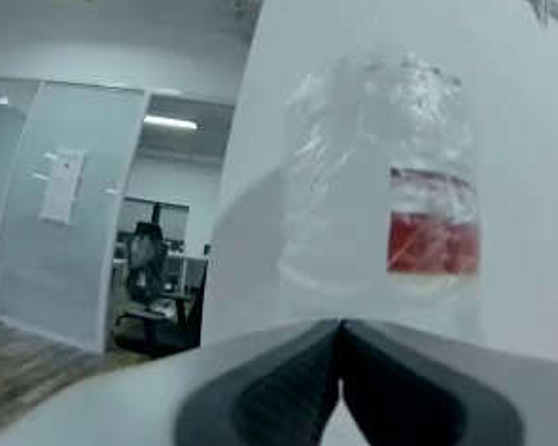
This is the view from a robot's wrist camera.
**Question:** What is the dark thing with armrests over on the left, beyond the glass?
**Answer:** It is an office chair.

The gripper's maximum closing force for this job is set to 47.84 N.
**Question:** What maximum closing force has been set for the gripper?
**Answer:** The maximum closing force is set to 47.84 N.

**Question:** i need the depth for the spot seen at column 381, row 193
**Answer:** 0.8 ft

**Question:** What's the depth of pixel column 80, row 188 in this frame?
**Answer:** 7.3 ft

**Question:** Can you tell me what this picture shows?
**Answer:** A dark gripper points at a clear plastic-wrapped package with a red and white label on a pale surface, with a glass-walled office in the background.

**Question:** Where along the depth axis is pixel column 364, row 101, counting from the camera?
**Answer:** 0.9 ft

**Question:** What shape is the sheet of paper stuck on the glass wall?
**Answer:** Roughly rectangular.

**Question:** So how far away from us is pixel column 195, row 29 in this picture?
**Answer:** 7.7 ft

